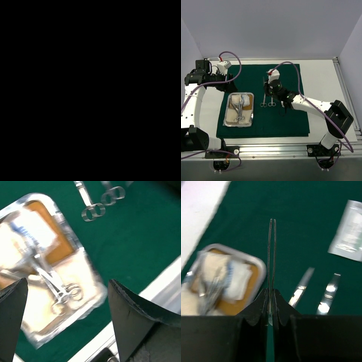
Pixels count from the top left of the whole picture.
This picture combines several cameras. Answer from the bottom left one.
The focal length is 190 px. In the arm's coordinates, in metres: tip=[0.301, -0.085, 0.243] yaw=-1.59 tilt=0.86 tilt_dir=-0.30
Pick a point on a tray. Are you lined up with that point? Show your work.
Tray: at (35, 196)
Where the gripper would land if lowered straight down: (38, 262)
Gap right in the picture ≈ -0.004 m
Gap up in the picture ≈ 0.125 m
Picture right, in the arm's axes = (cos(yaw), sin(yaw)) = (cos(-1.59), sin(-1.59)) = (-0.019, -1.000)
Picture up, in the arm's axes = (-sin(yaw), cos(yaw)) = (1.000, -0.019)
Move = gap right × picture right + gap up × picture up = -0.004 × (-0.019, -1.000) + 0.125 × (1.000, -0.019) = (0.125, 0.002) m
Goal = tip + move = (0.301, -0.085) + (0.125, 0.002) = (0.426, -0.083) m
Distance to move = √(0.125² + 0.002²) = 0.125 m
Lined up (within 0.02 m)? 0.125 ≥ 0.02, so no
